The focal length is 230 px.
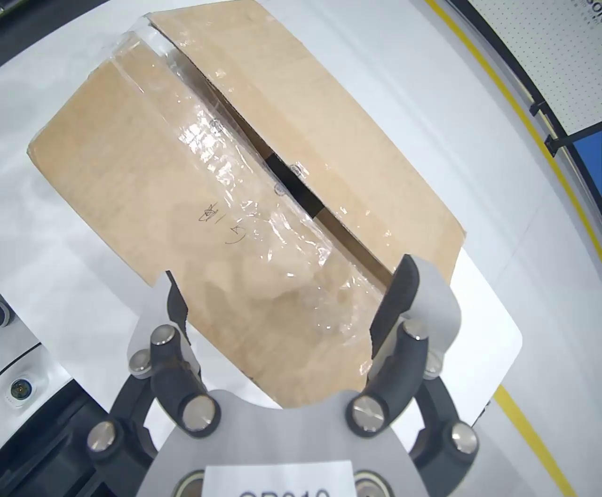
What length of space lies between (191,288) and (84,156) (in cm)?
12.1

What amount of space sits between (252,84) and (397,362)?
0.649 feet

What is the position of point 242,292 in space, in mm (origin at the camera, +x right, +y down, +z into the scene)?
(-37, 33, 169)

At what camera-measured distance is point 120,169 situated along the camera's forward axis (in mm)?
157

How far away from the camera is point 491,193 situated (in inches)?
51.37

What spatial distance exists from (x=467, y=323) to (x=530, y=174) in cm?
181.8

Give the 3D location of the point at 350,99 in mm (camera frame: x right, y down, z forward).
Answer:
(56, -144, 211)

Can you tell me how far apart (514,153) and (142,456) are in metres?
2.20

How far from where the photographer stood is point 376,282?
0.593 ft

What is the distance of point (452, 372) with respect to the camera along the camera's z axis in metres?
0.39

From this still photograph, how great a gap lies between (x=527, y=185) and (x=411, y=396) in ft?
7.03

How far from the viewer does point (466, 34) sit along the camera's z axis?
1.42 metres

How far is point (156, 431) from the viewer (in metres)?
0.28

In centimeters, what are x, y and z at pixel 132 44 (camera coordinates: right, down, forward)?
(-11.6, -15.0, 15.2)

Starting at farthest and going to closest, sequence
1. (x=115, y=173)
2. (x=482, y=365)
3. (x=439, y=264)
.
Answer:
(x=482, y=365) → (x=439, y=264) → (x=115, y=173)

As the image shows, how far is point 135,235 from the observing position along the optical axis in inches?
6.23

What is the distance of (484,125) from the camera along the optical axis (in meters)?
1.37

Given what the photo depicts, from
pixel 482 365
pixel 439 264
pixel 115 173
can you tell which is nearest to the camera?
pixel 115 173

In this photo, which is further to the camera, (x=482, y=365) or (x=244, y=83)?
(x=482, y=365)

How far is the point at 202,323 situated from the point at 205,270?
38 mm

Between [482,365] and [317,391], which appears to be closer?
[317,391]

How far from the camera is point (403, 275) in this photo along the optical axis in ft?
0.30

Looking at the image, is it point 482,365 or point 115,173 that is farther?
point 482,365
